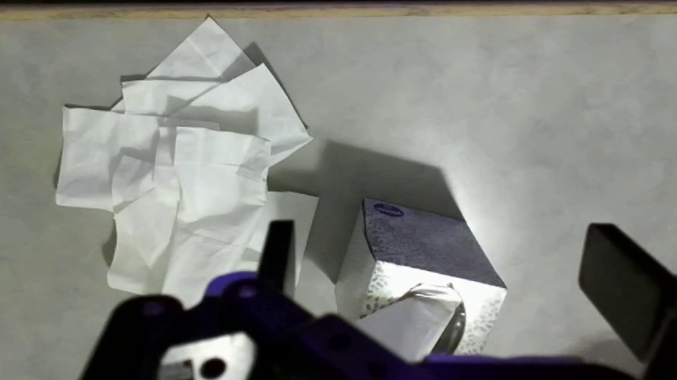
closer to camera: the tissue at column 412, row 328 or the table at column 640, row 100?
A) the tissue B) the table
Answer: A
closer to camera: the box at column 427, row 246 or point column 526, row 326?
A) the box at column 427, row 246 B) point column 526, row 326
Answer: A
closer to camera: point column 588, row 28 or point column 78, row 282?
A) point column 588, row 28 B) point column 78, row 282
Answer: A
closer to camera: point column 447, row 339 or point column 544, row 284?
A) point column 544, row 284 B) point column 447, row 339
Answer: B
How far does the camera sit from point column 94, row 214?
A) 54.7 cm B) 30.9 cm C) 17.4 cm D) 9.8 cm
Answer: A
